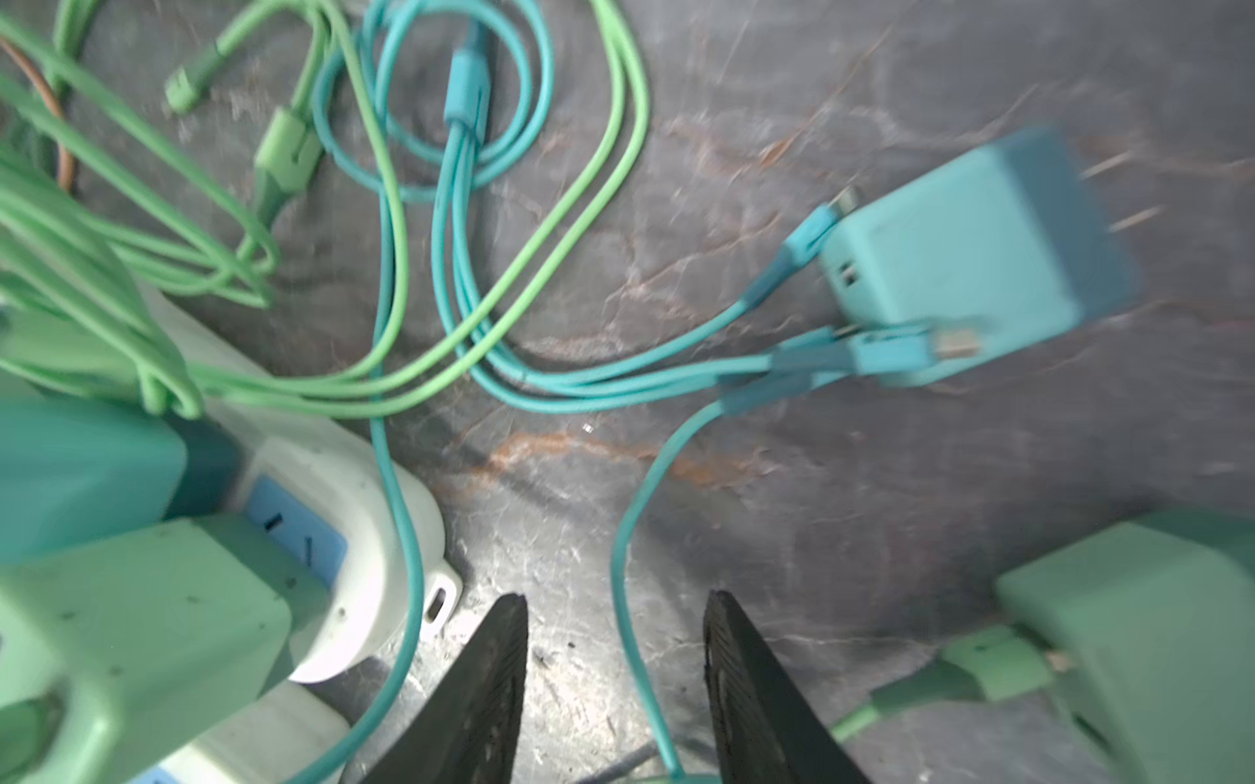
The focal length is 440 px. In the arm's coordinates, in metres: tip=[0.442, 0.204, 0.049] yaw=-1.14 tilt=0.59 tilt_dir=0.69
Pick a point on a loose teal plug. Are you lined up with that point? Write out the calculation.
Loose teal plug: pixel (978, 259)
Where the gripper would land: (640, 577)
Gap right in the image ~ 0.079 m
Gap up in the image ~ 0.076 m
Image right, in the arm's axes = (cos(yaw), sin(yaw)) = (cos(-1.14), sin(-1.14)) = (0.418, -0.909)
Image up, in the arm's axes = (-sin(yaw), cos(yaw)) = (0.909, 0.418)
Move = gap right * image right + gap up * image up = 0.079 * (0.418, -0.909) + 0.076 * (0.909, 0.418) = (0.102, -0.040) m
Target = tip + move = (0.442, 0.204) + (0.102, -0.040) = (0.544, 0.164) m
Length of the move = sqrt(0.102**2 + (-0.040)**2) = 0.110 m
Lined up (within 0.02 m)? 0.110 >= 0.02, so no
